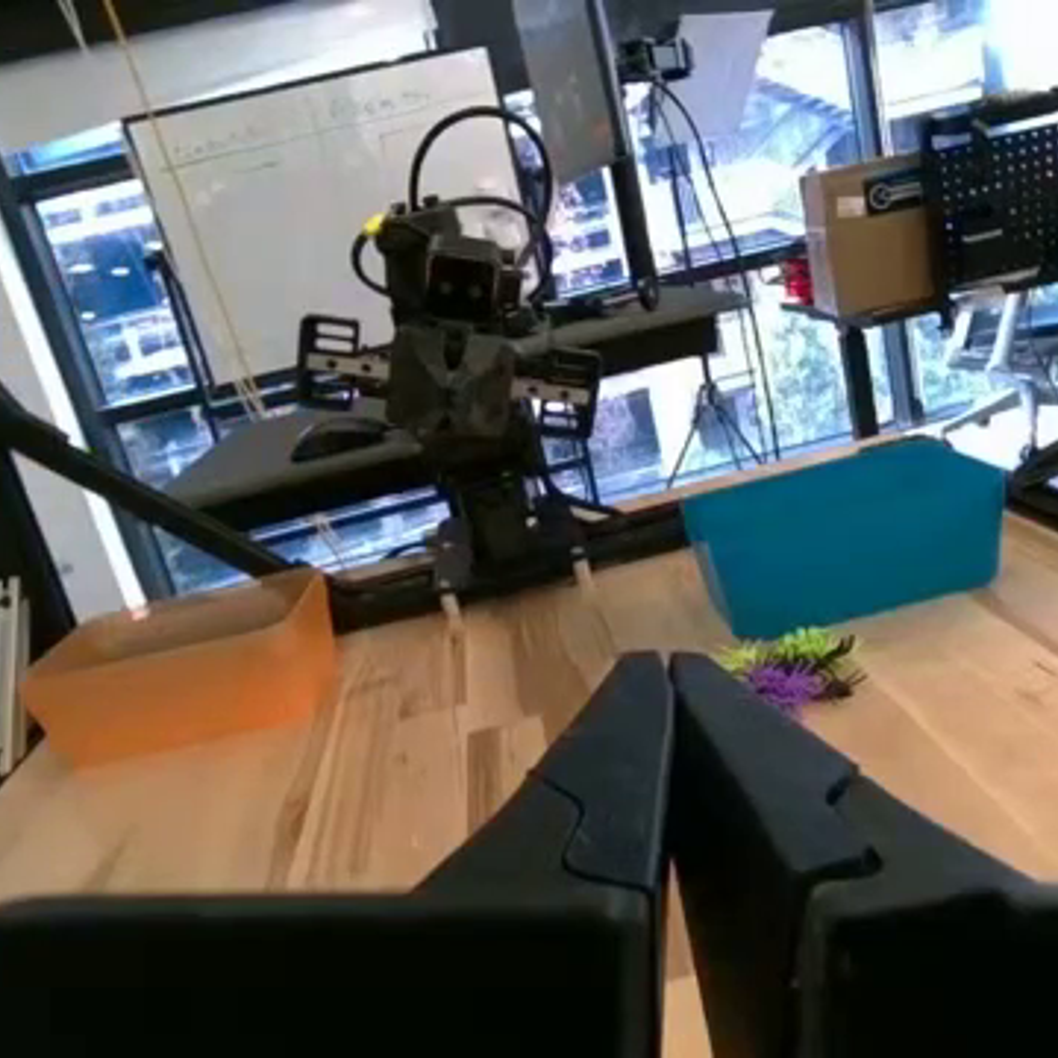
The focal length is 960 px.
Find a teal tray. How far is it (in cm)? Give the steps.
Location: (850, 539)
Opposite edges: (703, 573), (1003, 498)
Apparent size = √((1003 - 703)² + (573 - 498)²) = 309 px
Real size ≈ 18.7 cm
Distance = focal length · real size / apparent size = 960 · 18.7 / 309 = 58.1 cm
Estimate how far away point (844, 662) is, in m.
0.528
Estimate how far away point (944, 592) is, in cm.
58.7
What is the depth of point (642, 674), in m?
0.098
